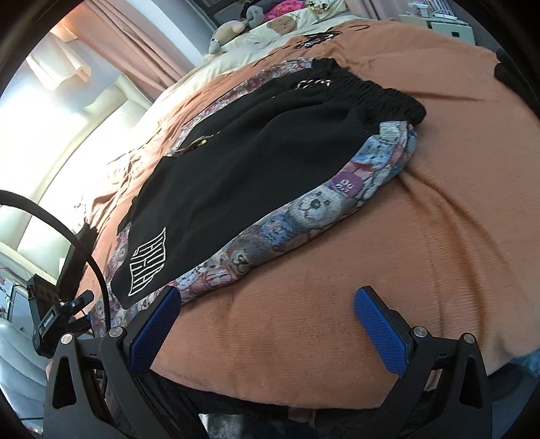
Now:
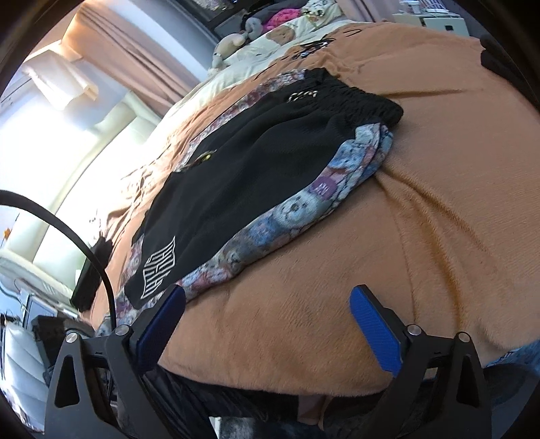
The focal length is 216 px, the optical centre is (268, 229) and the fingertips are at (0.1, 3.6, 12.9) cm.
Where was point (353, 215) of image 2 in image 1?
[377, 218]
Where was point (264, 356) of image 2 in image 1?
[277, 370]
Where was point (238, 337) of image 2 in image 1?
[245, 348]
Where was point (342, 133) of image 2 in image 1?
[365, 127]
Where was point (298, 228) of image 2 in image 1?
[318, 228]
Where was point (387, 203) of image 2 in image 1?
[413, 207]
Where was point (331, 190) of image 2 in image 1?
[357, 188]
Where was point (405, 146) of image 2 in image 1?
[428, 148]
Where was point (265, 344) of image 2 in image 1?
[278, 357]
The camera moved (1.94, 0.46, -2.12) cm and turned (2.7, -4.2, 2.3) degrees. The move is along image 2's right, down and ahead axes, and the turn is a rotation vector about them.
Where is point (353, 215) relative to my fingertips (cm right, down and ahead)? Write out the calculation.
Match in image 1: (377, 218)
Lens distortion: too large to triangulate
Depth ≈ 14.1 cm
Right of the camera ≈ 5.9 cm
Down from the camera ≈ -0.9 cm
Offset = (right, down, depth) − fingertips = (5.9, -0.9, 14.1) − (0.1, 3.6, 12.9) = (5.8, -4.5, 1.2) cm
Is that point where the fingertips would close? no
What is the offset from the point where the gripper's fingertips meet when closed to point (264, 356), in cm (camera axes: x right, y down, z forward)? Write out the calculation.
Match in image 1: (277, 370)
Lens distortion: large, but it mostly cancels out here
With the camera's turn undone = (277, 370) rotated by (-2.7, 4.2, -2.3) degrees = (300, 385)
Shift in x = 300 − 264 = 36 px
Pixels from centre = 300 − 268 = 32 px
Depth = (focal length × move right − pixels from centre × move ahead) ÷ shift = (216 × 1.94 − 32 × (-2.12)) ÷ 36 = (419.04 − (-67.84)) ÷ 36 = 486.88 ÷ 36 = 13.5 cm
Right of the camera ≈ -0.3 cm
Down from the camera ≈ 9.1 cm
Offset = (right, down, depth) − fingertips = (-0.3, 9.1, 13.5) − (0.1, 3.6, 12.9) = (-0.4, 5.5, 0.6) cm
Is that point where the fingertips would close? no
